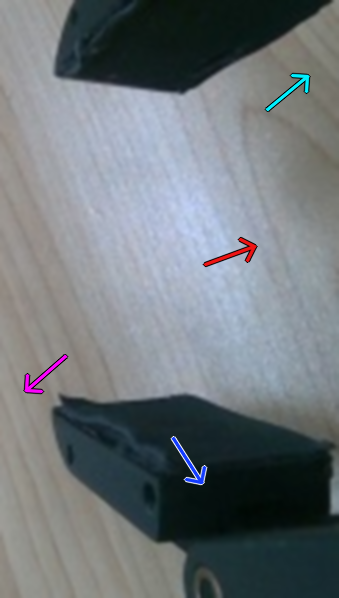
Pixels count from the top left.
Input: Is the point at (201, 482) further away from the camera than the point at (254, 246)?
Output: No.
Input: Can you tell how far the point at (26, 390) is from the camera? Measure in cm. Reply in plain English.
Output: It's roughly 14.8 cm from the lens.
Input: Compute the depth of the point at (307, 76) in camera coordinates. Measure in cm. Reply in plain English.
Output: Looks like 12.3 cm.
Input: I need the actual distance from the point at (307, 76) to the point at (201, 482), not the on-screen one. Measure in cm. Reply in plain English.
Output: roughly 8.6 cm
